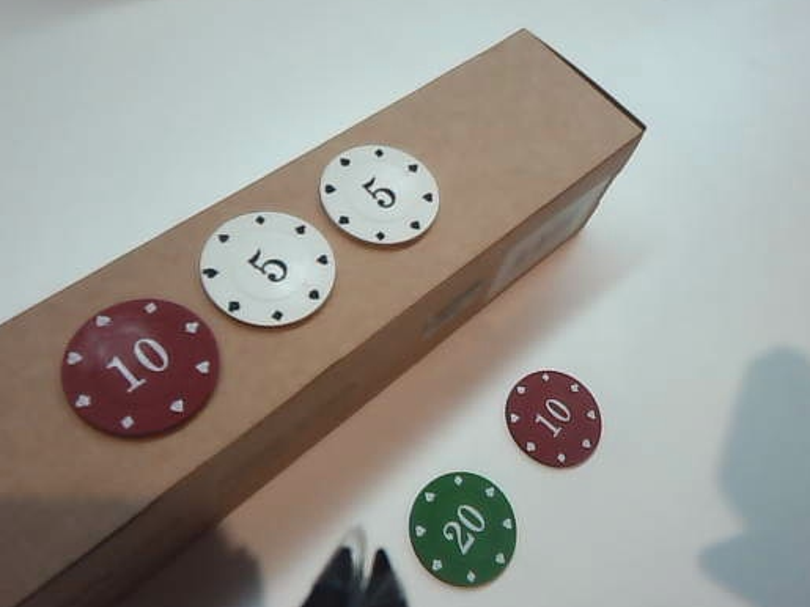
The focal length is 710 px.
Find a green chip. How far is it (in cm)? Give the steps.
Position in the image: (463, 522)
Edge pixels: (462, 472), (462, 585)
Size in the image = 585 - 472 = 113 px
Real size ≈ 3.8 cm
Depth = focal length × real size / size in the image = 710 × 3.8 / 113 = 23.9 cm
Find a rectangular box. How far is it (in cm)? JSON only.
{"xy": [46, 515], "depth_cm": 17.0}
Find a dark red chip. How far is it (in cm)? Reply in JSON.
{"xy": [140, 368], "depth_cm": 18.8}
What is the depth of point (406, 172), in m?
0.23
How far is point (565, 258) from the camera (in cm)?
31.7
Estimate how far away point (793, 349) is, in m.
0.32
